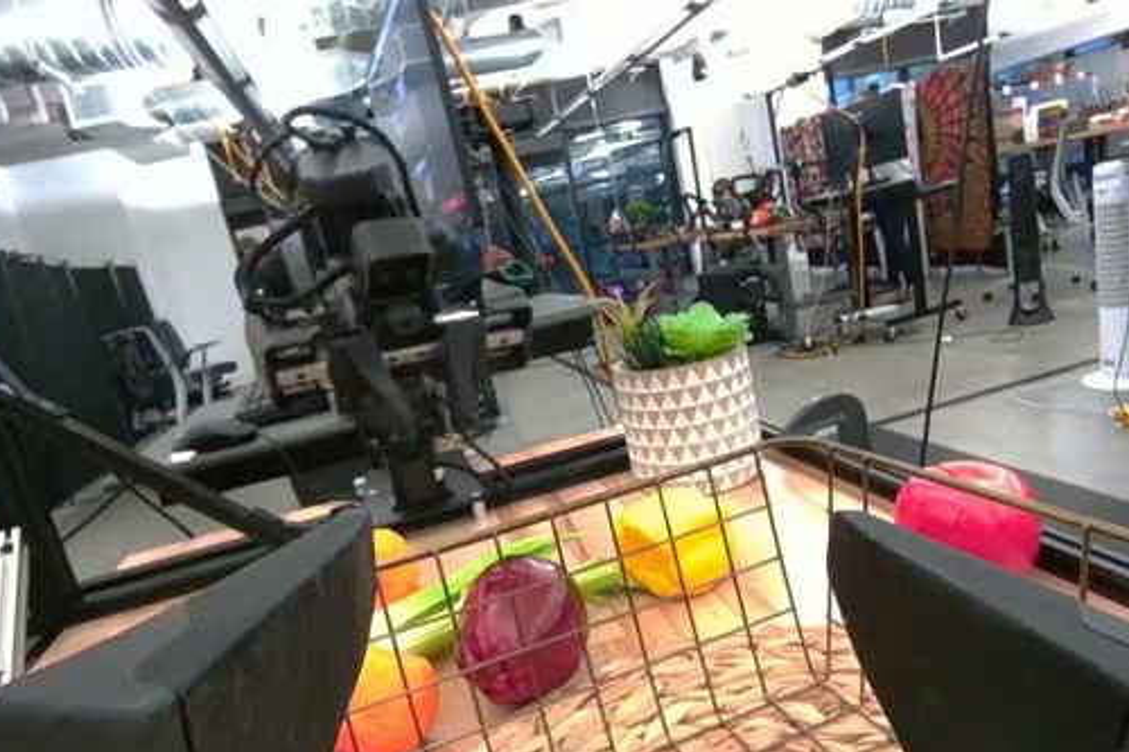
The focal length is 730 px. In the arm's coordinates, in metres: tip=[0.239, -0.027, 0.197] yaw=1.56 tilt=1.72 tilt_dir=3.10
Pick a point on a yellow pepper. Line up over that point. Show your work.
Yellow pepper: at (698, 554)
Going straight down, the gripper lands: below the image
Gap right in the image ≈ 0.061 m
Gap up in the image ≈ 0.365 m
Image right, in the arm's axes = (cos(yaw), sin(yaw)) = (cos(1.56), sin(1.56)) = (0.011, 1.000)
Image up, in the arm's axes = (-sin(yaw), cos(yaw)) = (-1.000, 0.011)
Move = gap right × image right + gap up × image up = 0.061 × (0.011, 1.000) + 0.365 × (-1.000, 0.011) = (-0.364, 0.065) m
New position = tip + move = (0.239, -0.027) + (-0.364, 0.065) = (-0.125, 0.038) m
Distance to move = √((-0.364)² + 0.065²) = 0.370 m
Lined up already (within 0.02 m)? 0.370 ≥ 0.02, so no
